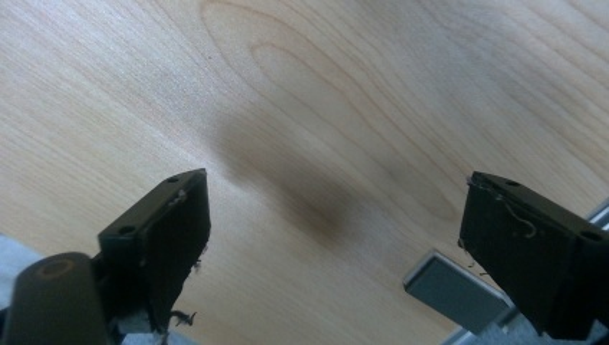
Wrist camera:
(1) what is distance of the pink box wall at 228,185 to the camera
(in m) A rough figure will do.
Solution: No pink box wall in this image.
